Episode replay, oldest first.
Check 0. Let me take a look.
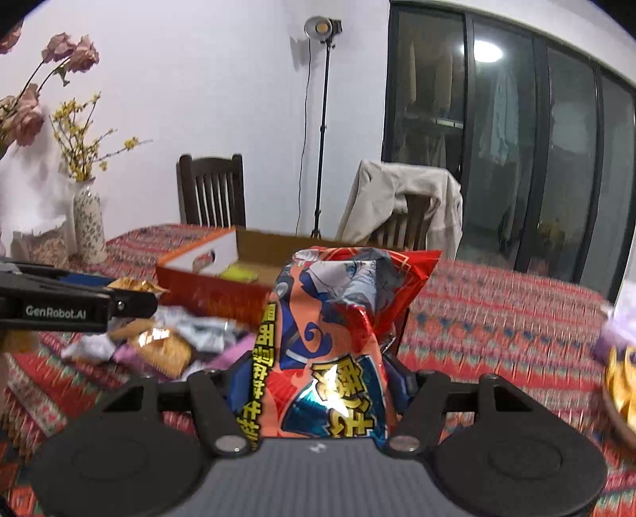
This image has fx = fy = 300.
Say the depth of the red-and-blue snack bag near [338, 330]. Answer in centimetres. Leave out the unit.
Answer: 12.9
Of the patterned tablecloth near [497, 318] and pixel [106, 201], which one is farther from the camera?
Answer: pixel [106, 201]
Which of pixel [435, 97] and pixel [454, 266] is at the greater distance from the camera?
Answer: pixel [435, 97]
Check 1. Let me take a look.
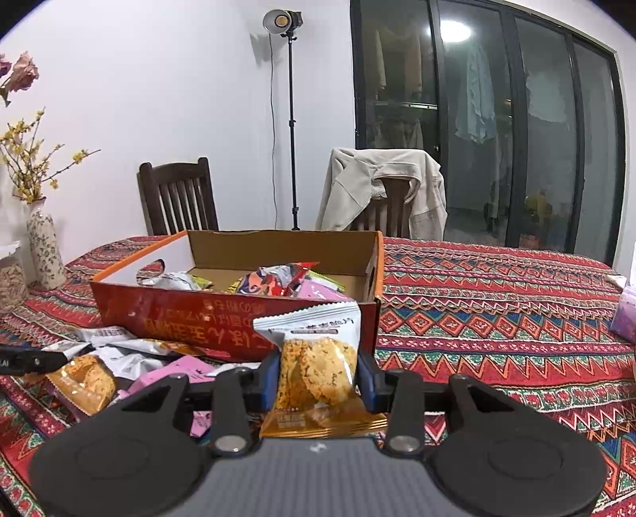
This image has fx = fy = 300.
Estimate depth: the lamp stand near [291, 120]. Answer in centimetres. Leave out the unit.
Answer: 156.3
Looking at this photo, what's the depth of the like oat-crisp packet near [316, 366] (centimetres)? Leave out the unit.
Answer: 12.1
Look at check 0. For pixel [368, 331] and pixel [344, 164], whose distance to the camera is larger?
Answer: pixel [344, 164]
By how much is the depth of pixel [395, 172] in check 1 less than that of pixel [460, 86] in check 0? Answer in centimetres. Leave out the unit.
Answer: 41.0
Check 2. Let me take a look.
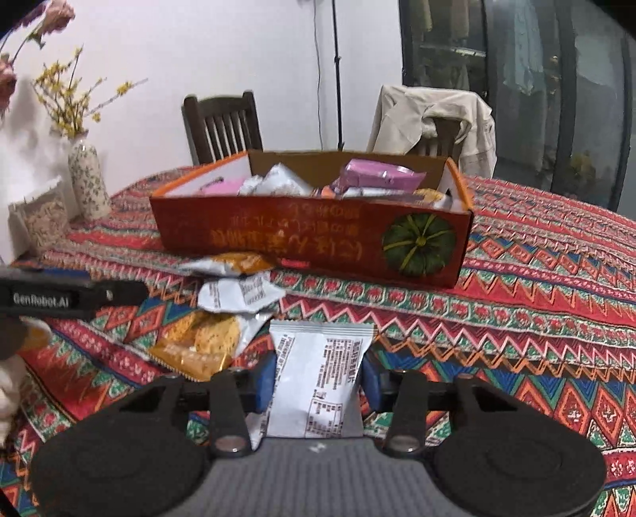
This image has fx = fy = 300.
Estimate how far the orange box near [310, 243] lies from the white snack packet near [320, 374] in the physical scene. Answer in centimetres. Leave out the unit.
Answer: 14.1
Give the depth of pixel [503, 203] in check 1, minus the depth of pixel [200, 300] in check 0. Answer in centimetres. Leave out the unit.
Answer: 148.0
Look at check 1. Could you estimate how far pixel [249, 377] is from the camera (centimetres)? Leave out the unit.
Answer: 9.7
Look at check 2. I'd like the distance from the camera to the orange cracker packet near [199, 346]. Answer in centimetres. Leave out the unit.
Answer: 17.6
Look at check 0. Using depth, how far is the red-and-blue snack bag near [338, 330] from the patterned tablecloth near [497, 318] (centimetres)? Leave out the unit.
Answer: 39.2
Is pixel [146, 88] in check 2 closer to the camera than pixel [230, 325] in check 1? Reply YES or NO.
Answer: NO.
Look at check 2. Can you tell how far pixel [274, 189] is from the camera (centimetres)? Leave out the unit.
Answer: 27.6
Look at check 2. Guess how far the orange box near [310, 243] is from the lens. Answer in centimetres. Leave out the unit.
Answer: 24.6
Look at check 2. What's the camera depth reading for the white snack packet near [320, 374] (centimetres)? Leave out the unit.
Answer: 12.7
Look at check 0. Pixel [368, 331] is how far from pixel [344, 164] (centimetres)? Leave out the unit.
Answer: 184.5
